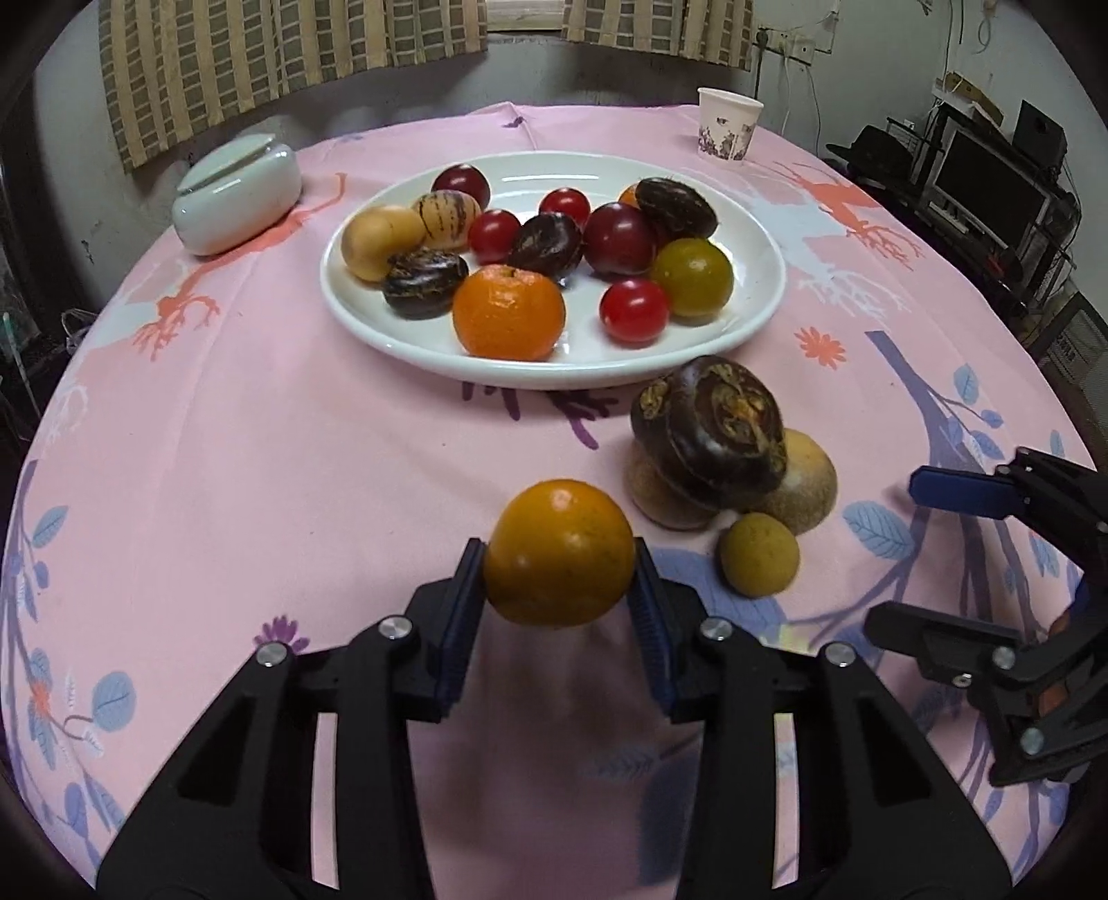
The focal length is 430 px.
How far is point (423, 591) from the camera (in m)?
0.094
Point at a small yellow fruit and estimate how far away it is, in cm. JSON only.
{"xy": [757, 554], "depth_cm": 11.9}
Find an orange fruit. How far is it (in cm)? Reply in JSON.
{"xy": [559, 552], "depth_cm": 9.3}
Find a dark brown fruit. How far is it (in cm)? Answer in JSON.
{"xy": [712, 430], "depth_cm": 10.3}
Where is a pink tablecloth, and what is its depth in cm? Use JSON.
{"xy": [243, 451], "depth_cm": 15.6}
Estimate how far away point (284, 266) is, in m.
0.238
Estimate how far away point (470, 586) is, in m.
0.095
